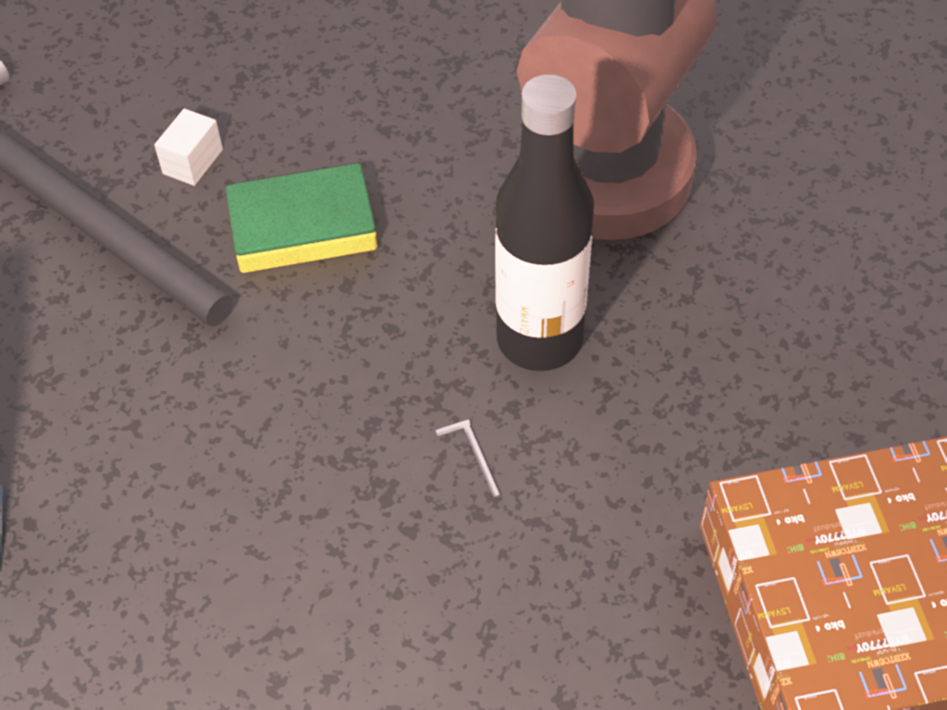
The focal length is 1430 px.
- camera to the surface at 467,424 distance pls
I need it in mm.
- about 942 millimetres
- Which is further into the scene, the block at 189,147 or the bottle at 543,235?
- the block
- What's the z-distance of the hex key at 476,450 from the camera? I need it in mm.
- about 930 millimetres
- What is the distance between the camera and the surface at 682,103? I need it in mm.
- about 1110 millimetres
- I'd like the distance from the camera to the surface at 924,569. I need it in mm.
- about 819 millimetres
